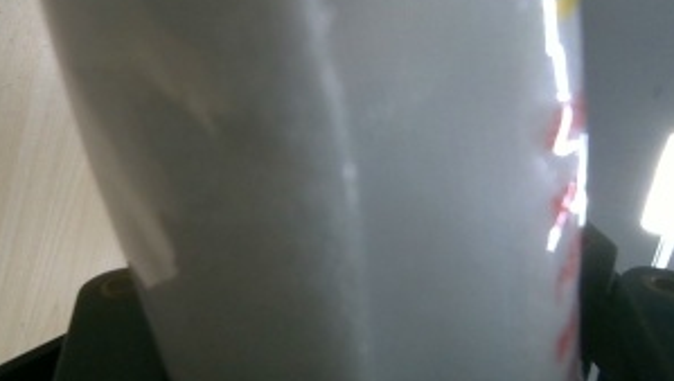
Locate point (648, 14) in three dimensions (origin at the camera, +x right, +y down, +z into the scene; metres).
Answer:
(1.148, -0.651, 1.814)

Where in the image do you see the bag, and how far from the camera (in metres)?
(348, 174), 0.053 metres

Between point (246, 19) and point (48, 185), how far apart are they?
0.24 meters

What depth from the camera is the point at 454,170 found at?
0.186 feet

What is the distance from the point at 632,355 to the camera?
0.223ft

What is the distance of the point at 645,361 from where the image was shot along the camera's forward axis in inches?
2.57

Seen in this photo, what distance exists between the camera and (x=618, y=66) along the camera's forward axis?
6.304ft

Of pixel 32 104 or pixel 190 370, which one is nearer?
pixel 190 370

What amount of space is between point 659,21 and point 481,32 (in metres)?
2.15

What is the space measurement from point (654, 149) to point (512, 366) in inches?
81.55

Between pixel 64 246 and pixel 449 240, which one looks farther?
pixel 64 246

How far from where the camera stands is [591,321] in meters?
0.08

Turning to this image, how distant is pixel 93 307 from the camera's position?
7.2cm

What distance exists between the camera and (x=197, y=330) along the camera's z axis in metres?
0.06

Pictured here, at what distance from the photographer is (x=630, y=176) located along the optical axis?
6.156 ft

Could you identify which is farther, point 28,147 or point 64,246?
point 64,246

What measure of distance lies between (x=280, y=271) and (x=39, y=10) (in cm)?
21.5

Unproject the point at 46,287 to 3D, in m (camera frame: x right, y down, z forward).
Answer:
(-0.163, 0.054, 0.270)
